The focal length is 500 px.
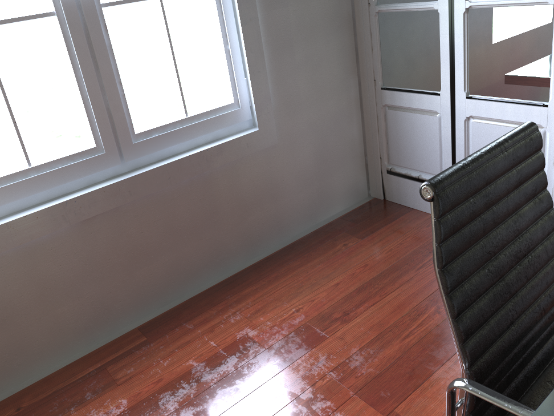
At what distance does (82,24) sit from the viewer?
2.04 m

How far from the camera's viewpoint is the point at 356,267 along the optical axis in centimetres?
258

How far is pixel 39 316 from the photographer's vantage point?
2174 millimetres

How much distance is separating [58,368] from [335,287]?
1.29 meters

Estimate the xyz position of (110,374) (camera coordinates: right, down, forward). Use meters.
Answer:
(-0.69, 0.69, 2.15)

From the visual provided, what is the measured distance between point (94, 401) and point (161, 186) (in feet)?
3.04

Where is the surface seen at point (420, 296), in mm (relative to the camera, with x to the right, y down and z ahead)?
(648, 396, 2291)

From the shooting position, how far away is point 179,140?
2431 millimetres

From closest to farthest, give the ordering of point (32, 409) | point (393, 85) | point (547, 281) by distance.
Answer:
point (547, 281) < point (32, 409) < point (393, 85)

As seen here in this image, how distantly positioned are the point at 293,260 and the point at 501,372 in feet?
5.54

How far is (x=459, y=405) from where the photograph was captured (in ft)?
3.48

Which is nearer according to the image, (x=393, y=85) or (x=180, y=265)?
(x=180, y=265)

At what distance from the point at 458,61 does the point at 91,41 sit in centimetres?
170

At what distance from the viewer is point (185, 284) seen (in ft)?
8.51

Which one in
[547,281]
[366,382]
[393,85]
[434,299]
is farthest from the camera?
[393,85]

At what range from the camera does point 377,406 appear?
5.88 feet

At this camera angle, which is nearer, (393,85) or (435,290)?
(435,290)

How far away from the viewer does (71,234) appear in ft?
7.10

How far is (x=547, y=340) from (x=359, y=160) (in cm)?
203

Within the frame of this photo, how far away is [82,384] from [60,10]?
4.96ft

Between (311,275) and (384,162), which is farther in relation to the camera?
(384,162)

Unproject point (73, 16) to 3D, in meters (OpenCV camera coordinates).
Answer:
(-0.82, -0.77, 1.99)

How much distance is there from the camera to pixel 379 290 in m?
2.38
